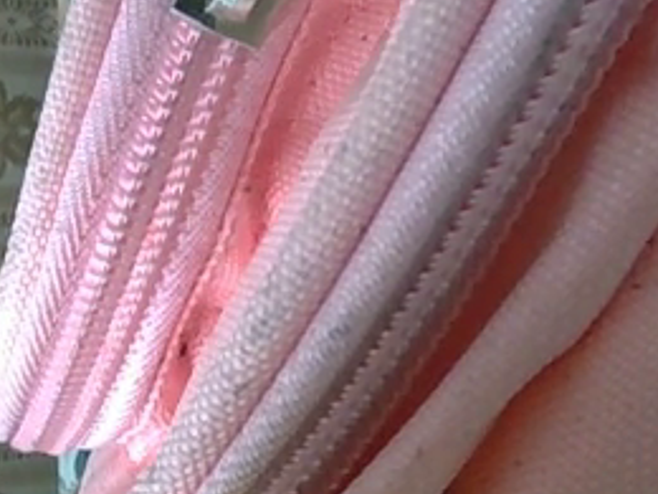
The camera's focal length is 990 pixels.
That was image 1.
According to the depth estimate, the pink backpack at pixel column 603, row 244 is 8.7 cm from the camera.
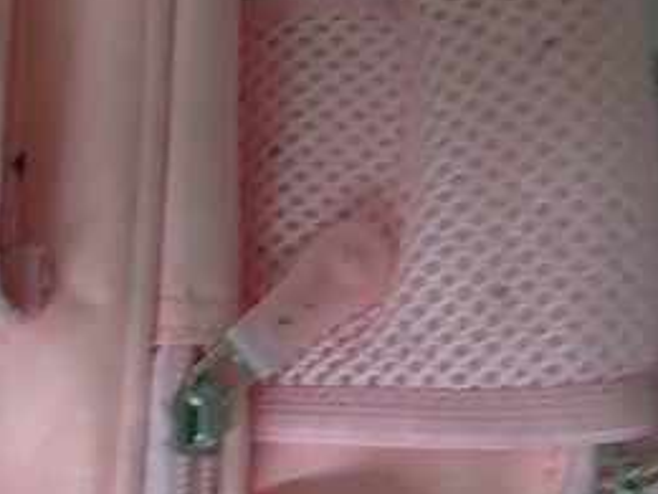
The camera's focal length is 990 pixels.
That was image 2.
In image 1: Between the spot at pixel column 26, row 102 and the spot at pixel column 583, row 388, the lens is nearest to the spot at pixel column 583, row 388.
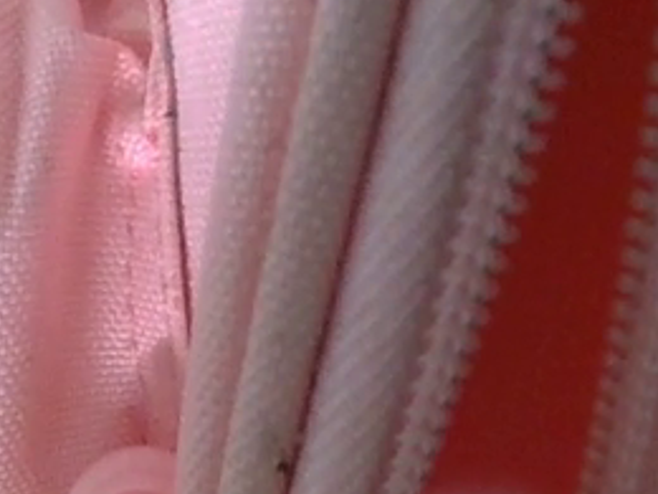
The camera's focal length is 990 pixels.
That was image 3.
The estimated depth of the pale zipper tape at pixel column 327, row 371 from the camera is 7.0 cm.
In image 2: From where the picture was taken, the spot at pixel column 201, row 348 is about 15.7 cm away.
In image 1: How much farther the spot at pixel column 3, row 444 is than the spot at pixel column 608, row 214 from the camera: 56.9 cm.
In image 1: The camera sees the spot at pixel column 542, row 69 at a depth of 8.2 cm.
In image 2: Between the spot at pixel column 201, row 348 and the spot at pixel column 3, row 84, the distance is 5.4 cm.
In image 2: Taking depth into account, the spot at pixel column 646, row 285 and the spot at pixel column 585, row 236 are 1.2 cm apart.
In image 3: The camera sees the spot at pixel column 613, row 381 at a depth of 8.4 cm.
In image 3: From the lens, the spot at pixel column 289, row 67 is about 7.4 cm away.
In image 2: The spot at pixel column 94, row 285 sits 16.0 cm from the camera.
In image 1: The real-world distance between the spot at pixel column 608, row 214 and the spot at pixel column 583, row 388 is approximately 1.7 cm.
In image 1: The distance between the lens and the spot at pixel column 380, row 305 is 8.5 cm.
